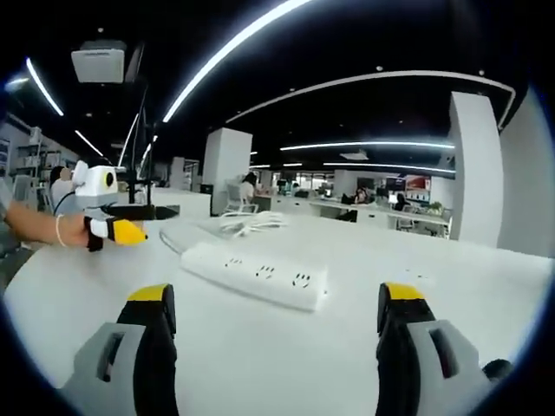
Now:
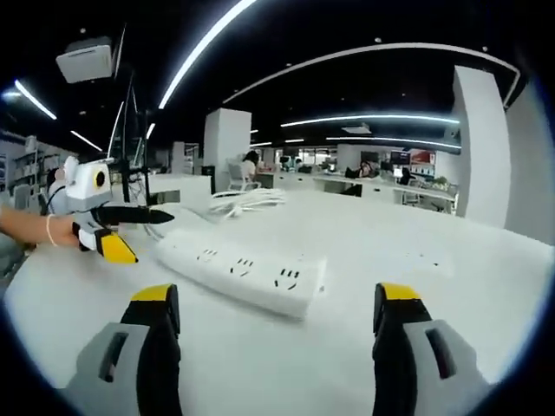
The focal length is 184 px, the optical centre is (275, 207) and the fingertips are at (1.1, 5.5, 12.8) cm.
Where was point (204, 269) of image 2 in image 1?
[227, 273]
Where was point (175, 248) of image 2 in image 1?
[200, 258]
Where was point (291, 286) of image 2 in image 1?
[304, 285]
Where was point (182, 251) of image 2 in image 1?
[207, 260]
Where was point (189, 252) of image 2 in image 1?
[213, 261]
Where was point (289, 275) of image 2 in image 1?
[302, 277]
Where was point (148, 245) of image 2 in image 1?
[169, 255]
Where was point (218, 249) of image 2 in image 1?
[240, 259]
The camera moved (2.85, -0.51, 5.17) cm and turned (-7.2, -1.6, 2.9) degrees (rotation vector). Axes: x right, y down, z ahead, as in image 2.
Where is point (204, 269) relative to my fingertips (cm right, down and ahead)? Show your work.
Match in image 1: (227, 273)
Lens distortion: too large to triangulate
Depth: about 17.5 cm
Right of the camera: about -7.5 cm
Down from the camera: about 6.5 cm
From the fingertips = (right, down, depth) - fingertips = (-7.5, 6.5, 17.5) - (1.1, 5.5, 12.8) = (-8.6, 1.0, 4.7) cm
Between the fingers? no
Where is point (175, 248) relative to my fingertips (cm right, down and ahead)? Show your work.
Match in image 1: (200, 258)
Lens distortion: too large to triangulate
Depth: about 20.1 cm
Right of the camera: about -12.5 cm
Down from the camera: about 5.1 cm
From the fingertips = (right, down, depth) - fingertips = (-12.5, 5.1, 20.1) - (1.1, 5.5, 12.8) = (-13.6, -0.4, 7.3) cm
Between the fingers? no
